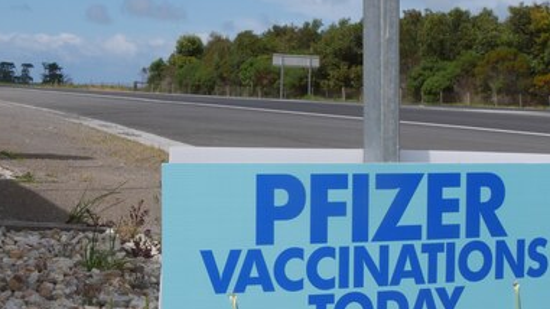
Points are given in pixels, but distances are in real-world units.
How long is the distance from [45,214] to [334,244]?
16.4ft

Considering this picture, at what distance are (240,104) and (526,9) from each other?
32039 millimetres

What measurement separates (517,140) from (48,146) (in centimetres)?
970

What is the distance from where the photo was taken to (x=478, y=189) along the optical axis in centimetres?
371

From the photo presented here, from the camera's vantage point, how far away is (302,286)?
3415mm

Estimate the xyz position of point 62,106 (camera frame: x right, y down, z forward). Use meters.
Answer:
(-7.63, -1.73, 38.01)

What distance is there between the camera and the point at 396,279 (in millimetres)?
3539

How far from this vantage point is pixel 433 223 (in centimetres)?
361

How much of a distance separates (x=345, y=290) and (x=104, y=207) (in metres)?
5.50

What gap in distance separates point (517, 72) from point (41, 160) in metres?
49.9

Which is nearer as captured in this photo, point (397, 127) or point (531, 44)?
point (397, 127)

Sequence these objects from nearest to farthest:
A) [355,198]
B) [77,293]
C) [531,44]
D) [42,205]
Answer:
[355,198] → [77,293] → [42,205] → [531,44]

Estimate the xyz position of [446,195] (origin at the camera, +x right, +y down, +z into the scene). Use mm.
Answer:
(593, 143, 3643)

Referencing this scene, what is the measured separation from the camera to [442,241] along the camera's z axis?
363 cm

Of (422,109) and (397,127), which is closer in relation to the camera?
(397,127)

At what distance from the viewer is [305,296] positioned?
3.41 meters

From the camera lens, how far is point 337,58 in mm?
77951

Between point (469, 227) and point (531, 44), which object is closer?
point (469, 227)

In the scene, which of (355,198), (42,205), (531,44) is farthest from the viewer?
(531,44)

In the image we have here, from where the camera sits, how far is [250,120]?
2914 centimetres

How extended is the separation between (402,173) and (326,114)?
100 feet

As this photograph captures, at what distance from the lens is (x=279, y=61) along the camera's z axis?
7158 centimetres

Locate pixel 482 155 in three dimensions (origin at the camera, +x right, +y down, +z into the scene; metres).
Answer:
(0.75, 0.00, 3.84)
